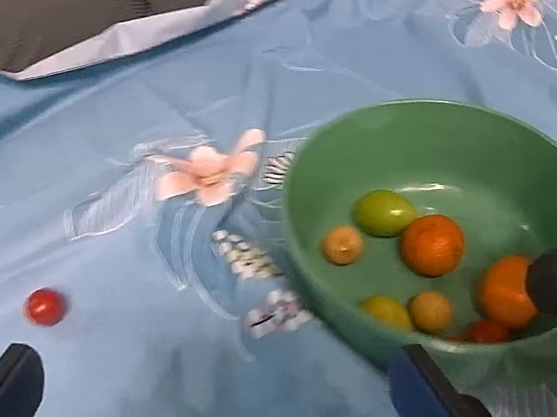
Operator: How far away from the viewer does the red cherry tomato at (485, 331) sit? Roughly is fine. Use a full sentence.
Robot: The distance from the camera to the red cherry tomato at (485, 331) is 0.22 m.
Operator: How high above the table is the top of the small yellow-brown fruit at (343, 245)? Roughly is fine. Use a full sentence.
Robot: The top of the small yellow-brown fruit at (343, 245) is 0.02 m above the table.
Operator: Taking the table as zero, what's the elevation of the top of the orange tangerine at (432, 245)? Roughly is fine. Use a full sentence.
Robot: The top of the orange tangerine at (432, 245) is 0.04 m above the table.
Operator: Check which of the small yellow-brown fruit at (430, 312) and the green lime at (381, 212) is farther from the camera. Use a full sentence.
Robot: Comparing the small yellow-brown fruit at (430, 312) with the green lime at (381, 212), the object at greater depth is the green lime.
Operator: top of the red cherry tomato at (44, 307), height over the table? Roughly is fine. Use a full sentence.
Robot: The top of the red cherry tomato at (44, 307) is 0.02 m above the table.
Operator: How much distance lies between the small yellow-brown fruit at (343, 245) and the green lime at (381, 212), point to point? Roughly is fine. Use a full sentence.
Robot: The distance from the small yellow-brown fruit at (343, 245) to the green lime at (381, 212) is 0.04 m.
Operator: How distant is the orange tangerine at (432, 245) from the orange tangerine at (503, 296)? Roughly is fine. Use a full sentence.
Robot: Measured in 3D, the distance from the orange tangerine at (503, 296) to the orange tangerine at (432, 245) is 0.06 m.
